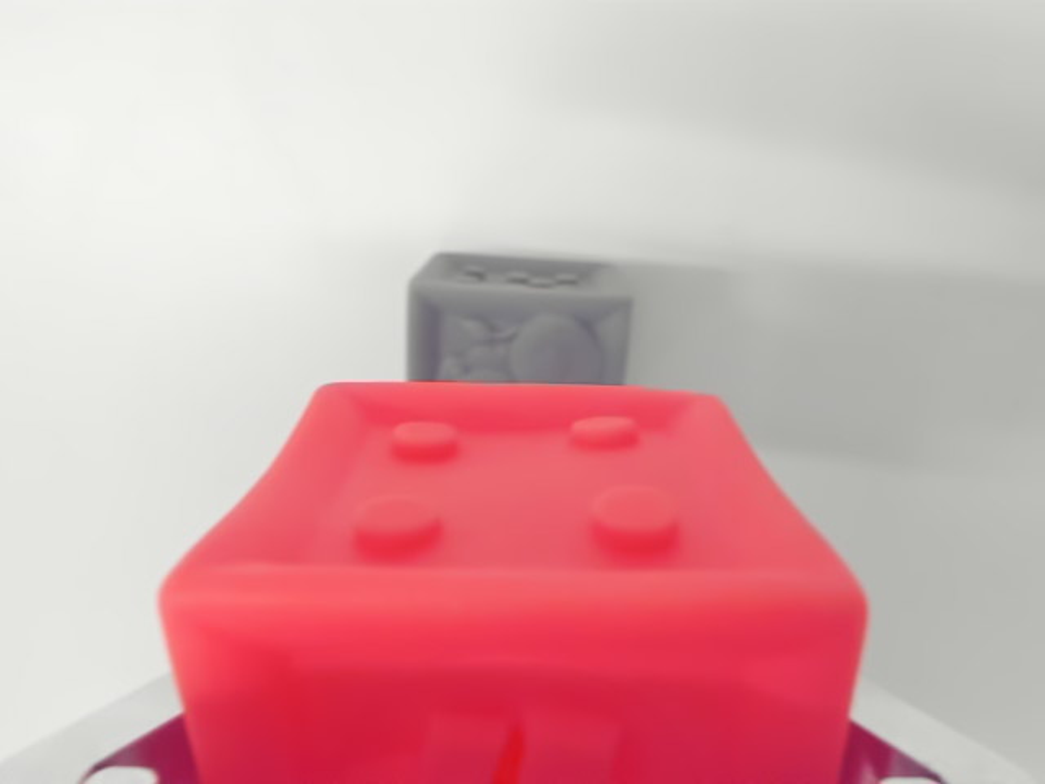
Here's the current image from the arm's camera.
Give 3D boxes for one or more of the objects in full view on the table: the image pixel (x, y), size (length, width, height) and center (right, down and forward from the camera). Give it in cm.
1. gray block: [474, 317]; [5.2, 2.5, 5.3]; [0.0, -2.0, 22.0] cm

